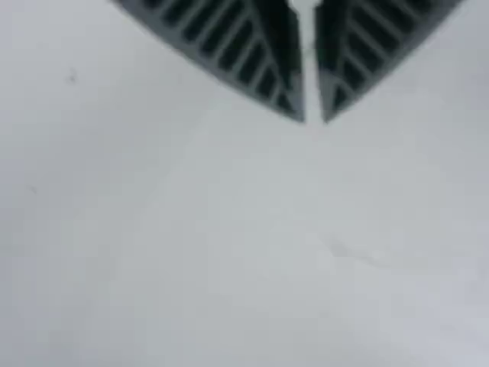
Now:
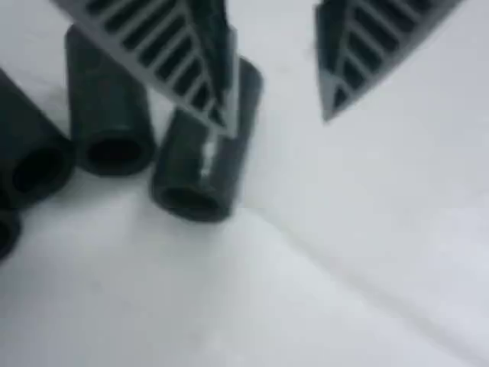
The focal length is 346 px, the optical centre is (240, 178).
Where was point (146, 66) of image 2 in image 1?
on the gripper
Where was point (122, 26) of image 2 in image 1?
on the gripper
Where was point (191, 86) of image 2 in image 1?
on the gripper
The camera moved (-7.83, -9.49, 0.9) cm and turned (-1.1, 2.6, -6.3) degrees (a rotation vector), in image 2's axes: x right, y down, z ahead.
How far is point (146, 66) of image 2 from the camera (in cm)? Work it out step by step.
Same point in image 1: it moves with the camera, so can't triangulate
Depth by eye ≈ 6.6 cm
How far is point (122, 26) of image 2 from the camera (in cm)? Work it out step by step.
Same point in image 1: it moves with the camera, so can't triangulate
Depth by eye ≈ 6.0 cm
